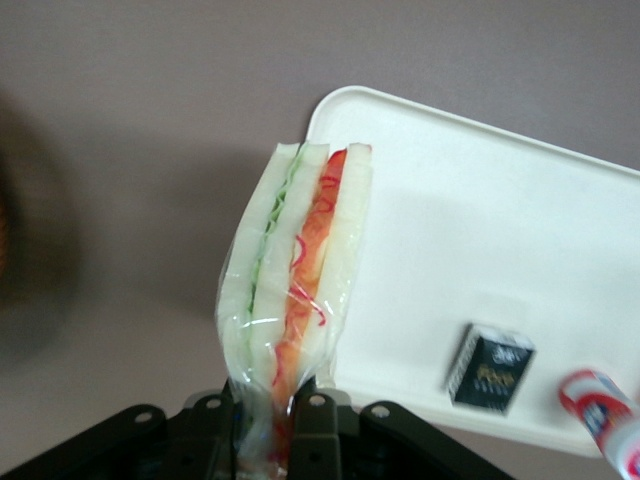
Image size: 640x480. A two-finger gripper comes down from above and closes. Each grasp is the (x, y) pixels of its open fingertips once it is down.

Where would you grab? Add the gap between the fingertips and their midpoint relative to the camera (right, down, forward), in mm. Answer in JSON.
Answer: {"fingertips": [[438, 372], [521, 390]], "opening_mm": 83, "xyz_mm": [148, 129, 363]}

